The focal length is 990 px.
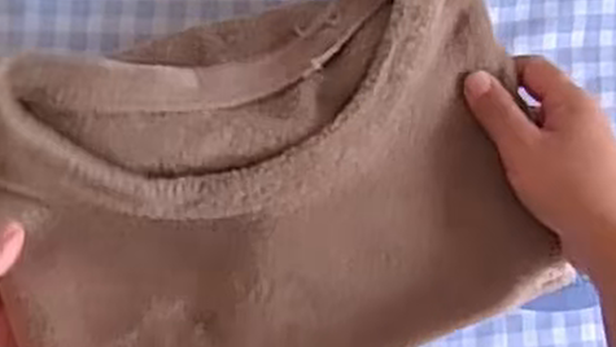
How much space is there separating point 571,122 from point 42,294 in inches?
11.01

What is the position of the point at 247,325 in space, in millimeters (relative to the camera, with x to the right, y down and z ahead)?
(-30, 76, 496)

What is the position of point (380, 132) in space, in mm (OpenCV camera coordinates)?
(37, -21, 502)

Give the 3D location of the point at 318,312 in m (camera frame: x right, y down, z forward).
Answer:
(0.005, 0.071, 0.502)

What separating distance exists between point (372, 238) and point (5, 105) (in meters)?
0.191

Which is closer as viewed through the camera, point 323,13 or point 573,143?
point 573,143

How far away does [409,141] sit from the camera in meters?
0.508

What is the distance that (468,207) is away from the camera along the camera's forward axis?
0.511 m

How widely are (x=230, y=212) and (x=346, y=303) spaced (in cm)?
7.6

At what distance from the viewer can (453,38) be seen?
1.751 ft

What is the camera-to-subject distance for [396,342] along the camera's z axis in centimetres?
52.0

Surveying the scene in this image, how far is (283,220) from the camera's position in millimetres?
490

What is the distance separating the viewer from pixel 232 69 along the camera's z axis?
530 millimetres

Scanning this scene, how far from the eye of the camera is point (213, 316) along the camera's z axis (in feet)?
1.631

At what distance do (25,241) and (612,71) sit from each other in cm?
36.8

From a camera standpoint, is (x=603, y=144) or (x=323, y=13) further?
(x=323, y=13)

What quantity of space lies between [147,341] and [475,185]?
0.609 ft

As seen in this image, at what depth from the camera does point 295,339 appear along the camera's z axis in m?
0.504

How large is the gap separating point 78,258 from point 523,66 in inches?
10.10

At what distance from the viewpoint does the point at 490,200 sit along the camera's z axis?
51.5 cm
